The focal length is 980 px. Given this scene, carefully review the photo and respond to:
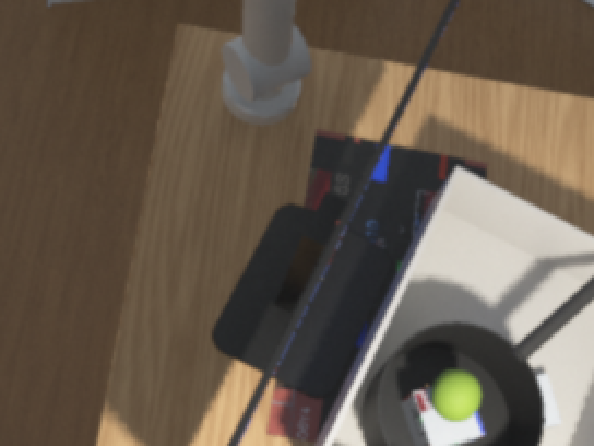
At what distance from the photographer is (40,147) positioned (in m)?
1.998

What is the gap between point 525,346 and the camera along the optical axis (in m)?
1.149

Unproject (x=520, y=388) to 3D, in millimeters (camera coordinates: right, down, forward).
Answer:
(275, 202, 1183)

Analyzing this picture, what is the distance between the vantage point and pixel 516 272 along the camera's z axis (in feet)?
4.283

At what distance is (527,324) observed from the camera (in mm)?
1282

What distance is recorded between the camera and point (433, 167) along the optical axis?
134.6cm

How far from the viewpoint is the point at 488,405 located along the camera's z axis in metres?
1.234

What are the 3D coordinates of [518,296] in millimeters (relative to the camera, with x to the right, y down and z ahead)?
(298, 99, 1294)

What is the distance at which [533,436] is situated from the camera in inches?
44.76

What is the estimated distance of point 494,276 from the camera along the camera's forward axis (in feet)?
4.263

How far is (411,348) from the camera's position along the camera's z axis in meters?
1.231
